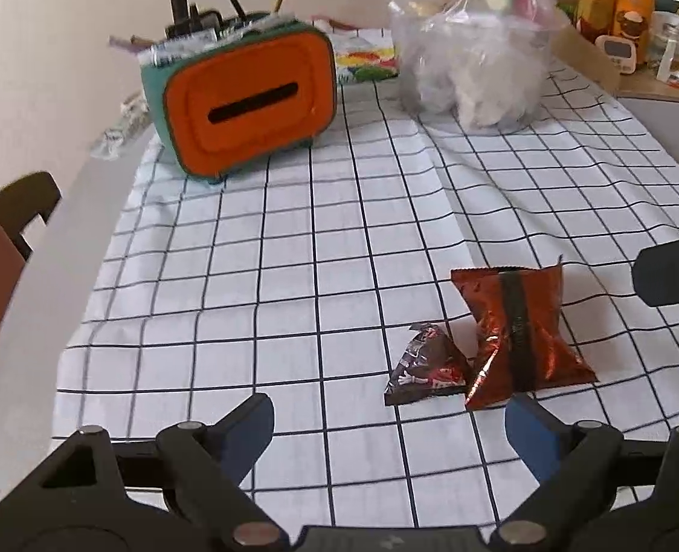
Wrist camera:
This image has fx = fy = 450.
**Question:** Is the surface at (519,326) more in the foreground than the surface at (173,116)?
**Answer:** Yep

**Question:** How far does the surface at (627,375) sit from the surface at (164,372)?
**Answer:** Approx. 34.1 cm

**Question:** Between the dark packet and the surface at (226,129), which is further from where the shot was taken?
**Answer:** The surface at (226,129)

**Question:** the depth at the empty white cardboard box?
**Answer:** I don't see the empty white cardboard box anywhere in the frame.

